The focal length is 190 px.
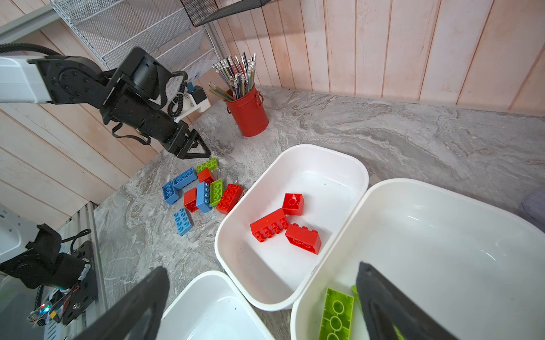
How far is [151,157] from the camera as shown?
0.75 meters

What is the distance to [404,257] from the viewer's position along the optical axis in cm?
27.0

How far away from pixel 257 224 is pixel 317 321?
15.2 cm

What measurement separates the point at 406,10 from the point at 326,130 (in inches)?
9.88

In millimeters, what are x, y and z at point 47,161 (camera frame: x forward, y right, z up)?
(547, -698, 24)

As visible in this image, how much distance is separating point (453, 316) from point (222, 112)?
73.5 centimetres

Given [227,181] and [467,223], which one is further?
[227,181]

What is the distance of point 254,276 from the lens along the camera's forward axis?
310 mm

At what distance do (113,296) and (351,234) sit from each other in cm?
47.9

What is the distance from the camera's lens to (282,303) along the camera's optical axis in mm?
219

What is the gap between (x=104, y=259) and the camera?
45.3 centimetres

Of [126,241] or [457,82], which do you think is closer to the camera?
[457,82]

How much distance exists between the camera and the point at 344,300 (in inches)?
9.63

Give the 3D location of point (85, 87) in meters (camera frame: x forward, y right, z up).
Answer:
(0.274, -0.287, 0.119)

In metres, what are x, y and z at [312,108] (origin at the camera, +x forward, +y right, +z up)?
(0.550, 0.111, 0.165)

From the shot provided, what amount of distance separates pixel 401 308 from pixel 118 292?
1.699 ft

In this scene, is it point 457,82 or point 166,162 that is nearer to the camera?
point 457,82

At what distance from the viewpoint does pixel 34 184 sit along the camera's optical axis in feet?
1.78

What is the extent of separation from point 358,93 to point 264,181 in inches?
15.15

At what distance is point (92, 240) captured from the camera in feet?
1.67

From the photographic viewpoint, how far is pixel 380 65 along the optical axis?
1.534 feet

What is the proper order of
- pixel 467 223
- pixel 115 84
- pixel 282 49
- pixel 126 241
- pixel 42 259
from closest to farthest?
pixel 467 223, pixel 115 84, pixel 42 259, pixel 126 241, pixel 282 49

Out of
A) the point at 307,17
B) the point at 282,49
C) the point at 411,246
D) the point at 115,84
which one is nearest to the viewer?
the point at 411,246
